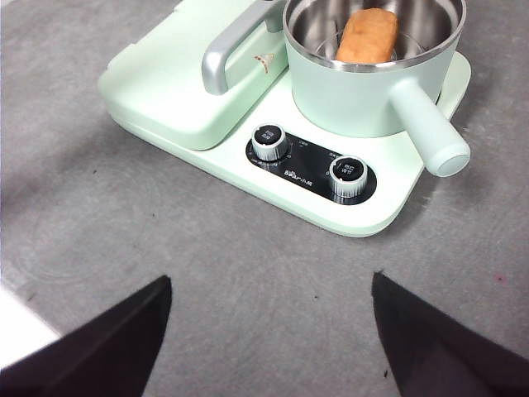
1. Would a 50cm advance of the TCP along its approach vector fall short of the orange-brown potato @ [368, 35]?
A: No
B: Yes
A
2. Where is the orange-brown potato @ [368, 35] left-right relative to the gripper fingers, and how far?
A: right 8.2cm
B: left 8.2cm
A
3. Along the gripper's forward direction, how far do the fingertips have left to the steamer @ [364, 87]?
A: 21.8cm
B: 80.8cm
C: 11.3cm
D: 42.0cm
A
4. Tell me whether the orange-brown potato @ [368, 35] is above or below the gripper axis in the wrist view, and how far.
A: down 8.5cm
B: up 8.5cm
B
5. What's the lateral misalignment of the steamer @ [364, 87] relative to the jaws?
A: left 7.7cm
B: right 7.7cm
B
